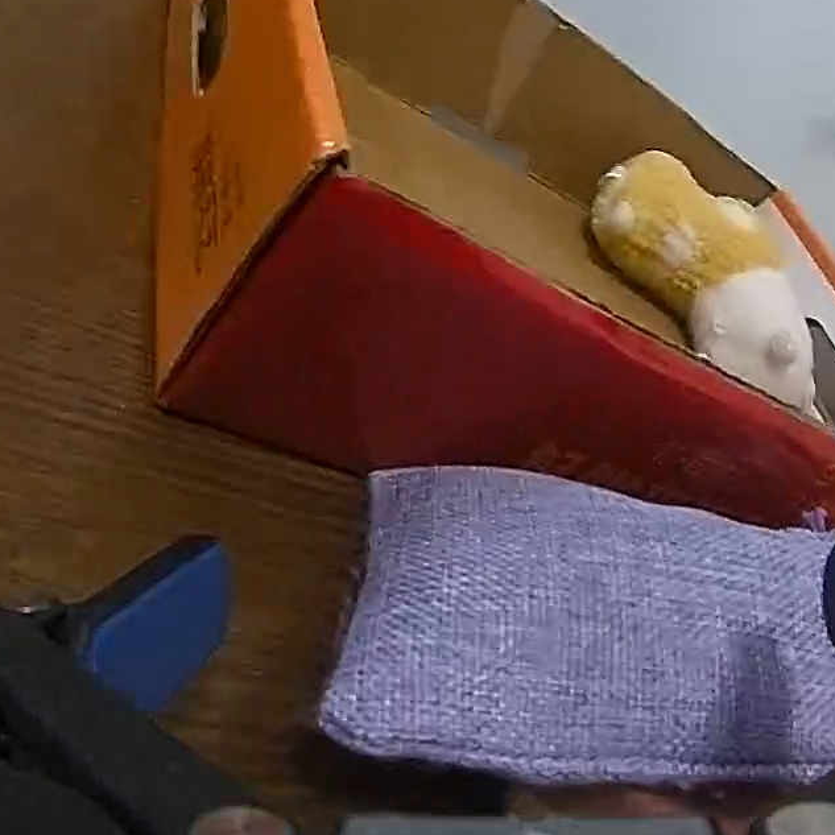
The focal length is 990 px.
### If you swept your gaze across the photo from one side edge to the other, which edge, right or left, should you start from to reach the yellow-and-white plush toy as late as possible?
Left.

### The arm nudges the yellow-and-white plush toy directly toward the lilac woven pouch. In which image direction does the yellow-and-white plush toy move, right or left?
Left.

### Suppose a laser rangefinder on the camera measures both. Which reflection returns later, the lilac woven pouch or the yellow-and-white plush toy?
The yellow-and-white plush toy.

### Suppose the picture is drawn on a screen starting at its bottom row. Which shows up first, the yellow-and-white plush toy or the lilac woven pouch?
The lilac woven pouch.

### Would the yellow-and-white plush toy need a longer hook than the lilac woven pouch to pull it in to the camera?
Yes.

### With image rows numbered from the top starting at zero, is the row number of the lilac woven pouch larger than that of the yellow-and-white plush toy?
Yes.

